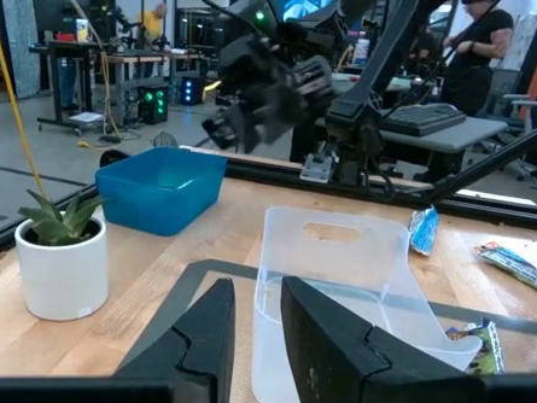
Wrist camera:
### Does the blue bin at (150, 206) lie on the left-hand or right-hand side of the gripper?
Left.

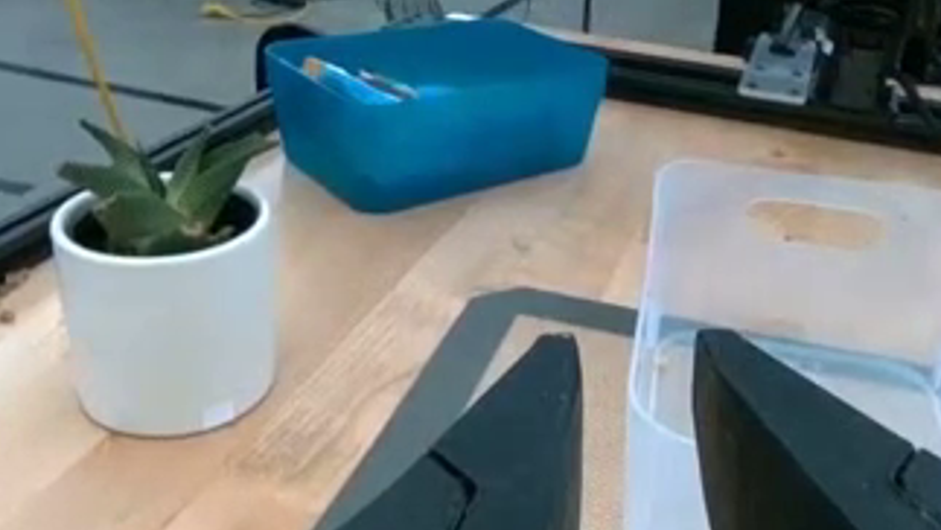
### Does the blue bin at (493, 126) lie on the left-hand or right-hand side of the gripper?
Left.

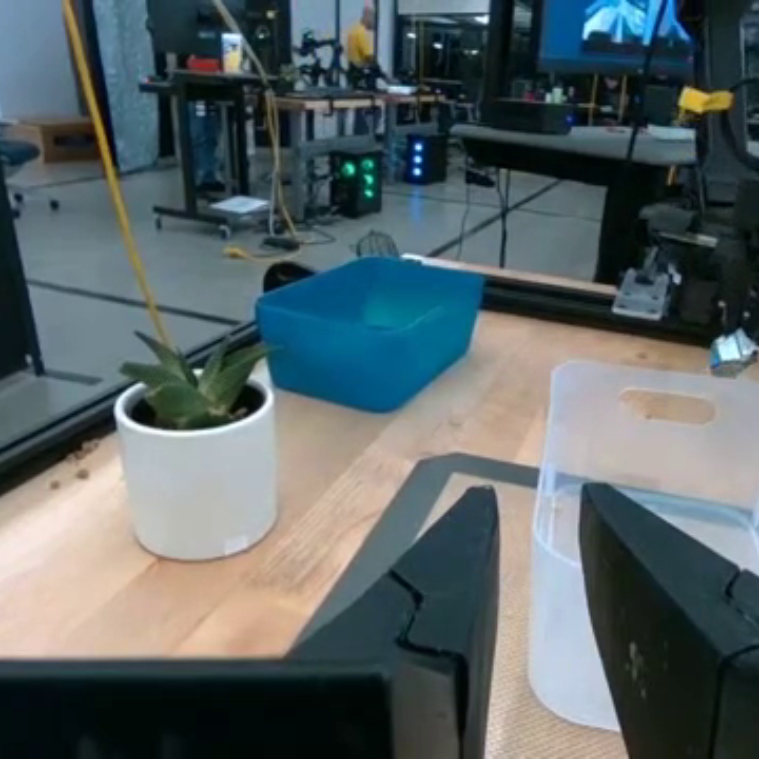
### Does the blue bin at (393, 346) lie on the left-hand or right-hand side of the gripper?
Left.

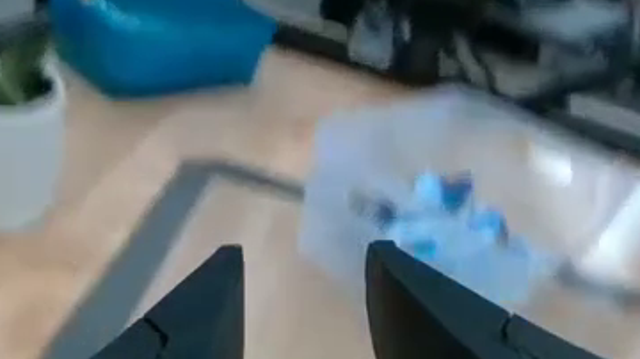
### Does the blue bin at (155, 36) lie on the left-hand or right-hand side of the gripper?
Left.

